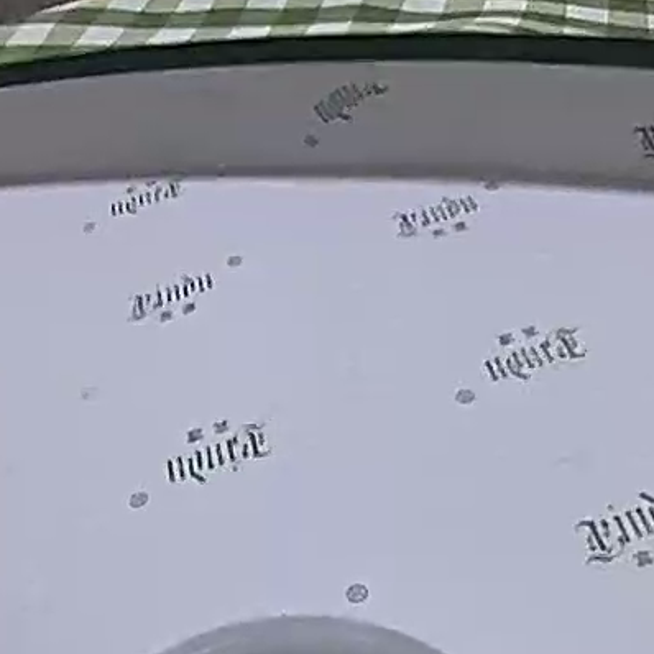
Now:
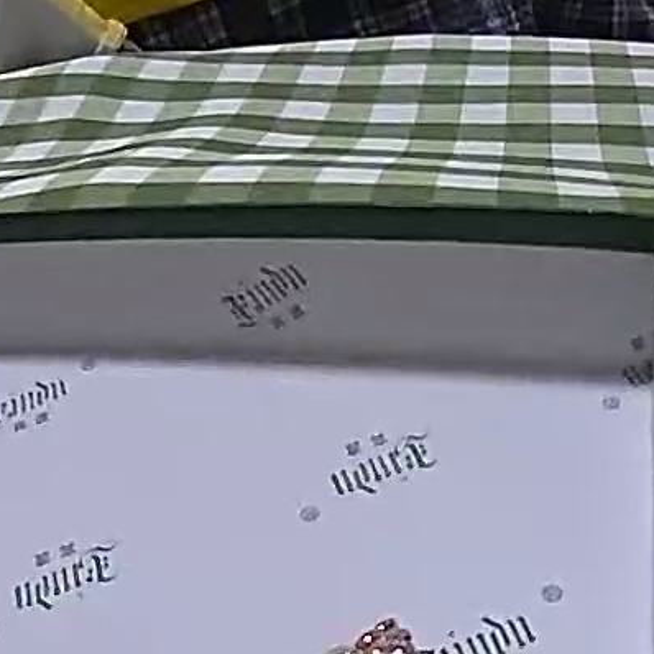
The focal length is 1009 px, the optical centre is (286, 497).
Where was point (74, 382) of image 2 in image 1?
[483, 198]
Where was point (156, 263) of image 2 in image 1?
[578, 91]
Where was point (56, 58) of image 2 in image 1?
out of view
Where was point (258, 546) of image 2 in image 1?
out of view
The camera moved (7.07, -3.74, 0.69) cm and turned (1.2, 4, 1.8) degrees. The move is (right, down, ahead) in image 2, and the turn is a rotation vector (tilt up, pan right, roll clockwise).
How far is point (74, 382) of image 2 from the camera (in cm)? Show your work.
Same point in image 1: (483, 198)
Lens distortion: too large to triangulate
Estimated depth ≈ 20.7 cm
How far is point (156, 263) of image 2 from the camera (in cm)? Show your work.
Same point in image 1: (578, 91)
Lens distortion: too large to triangulate
Estimated depth ≈ 19.3 cm
